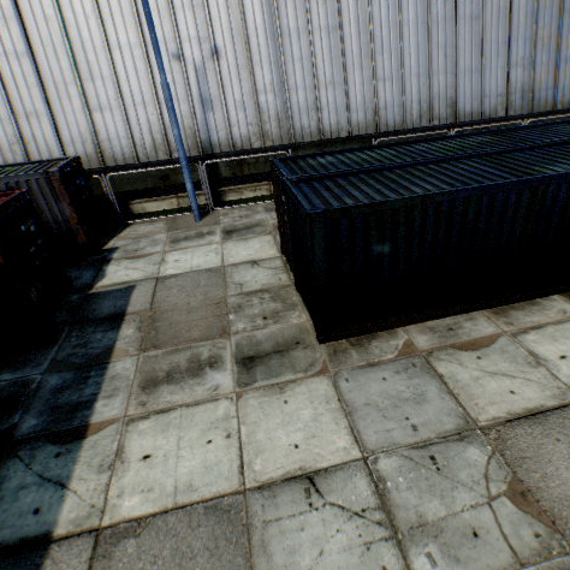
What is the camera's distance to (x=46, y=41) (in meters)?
16.8

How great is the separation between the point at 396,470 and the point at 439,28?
68.1 feet

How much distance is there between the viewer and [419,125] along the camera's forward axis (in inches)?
773

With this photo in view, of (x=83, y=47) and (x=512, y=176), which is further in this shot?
(x=83, y=47)

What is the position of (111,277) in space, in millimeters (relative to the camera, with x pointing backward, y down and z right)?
(-12752, -193, -5500)

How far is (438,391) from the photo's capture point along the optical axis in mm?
6816

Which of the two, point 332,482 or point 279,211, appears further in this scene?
point 279,211

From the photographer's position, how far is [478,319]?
8546 mm

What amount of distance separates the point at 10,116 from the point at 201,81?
8007mm

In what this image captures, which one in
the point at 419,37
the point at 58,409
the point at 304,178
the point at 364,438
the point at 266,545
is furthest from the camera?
the point at 419,37

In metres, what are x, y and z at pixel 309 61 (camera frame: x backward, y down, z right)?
(-18.25, -10.19, 1.21)

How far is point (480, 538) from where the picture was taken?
4.59 meters

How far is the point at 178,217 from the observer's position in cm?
1745

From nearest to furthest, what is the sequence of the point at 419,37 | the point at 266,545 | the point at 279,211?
the point at 266,545
the point at 279,211
the point at 419,37

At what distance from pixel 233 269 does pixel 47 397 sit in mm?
5943

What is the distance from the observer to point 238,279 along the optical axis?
11617mm

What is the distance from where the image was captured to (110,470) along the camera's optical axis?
6.28 m

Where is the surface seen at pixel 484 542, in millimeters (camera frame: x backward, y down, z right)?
(-4541, 3279, 2526)

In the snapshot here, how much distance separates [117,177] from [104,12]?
6.38 meters

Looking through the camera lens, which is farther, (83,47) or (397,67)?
(397,67)

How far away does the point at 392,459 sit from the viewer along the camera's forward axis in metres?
5.73

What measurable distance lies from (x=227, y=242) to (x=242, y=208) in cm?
378

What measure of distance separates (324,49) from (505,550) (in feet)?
64.6
